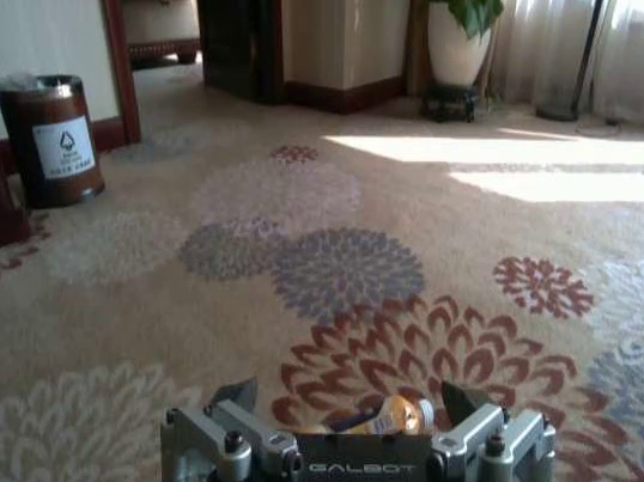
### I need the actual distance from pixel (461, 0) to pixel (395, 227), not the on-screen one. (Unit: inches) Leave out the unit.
42.2

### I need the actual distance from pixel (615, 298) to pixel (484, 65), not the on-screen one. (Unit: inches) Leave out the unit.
65.5

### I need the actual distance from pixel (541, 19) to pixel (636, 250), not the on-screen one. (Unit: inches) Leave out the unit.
62.7

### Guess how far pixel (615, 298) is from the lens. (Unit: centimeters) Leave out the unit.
83.9

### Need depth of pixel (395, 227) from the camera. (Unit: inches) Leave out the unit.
43.0

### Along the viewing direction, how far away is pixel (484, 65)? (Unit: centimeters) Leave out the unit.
223.8

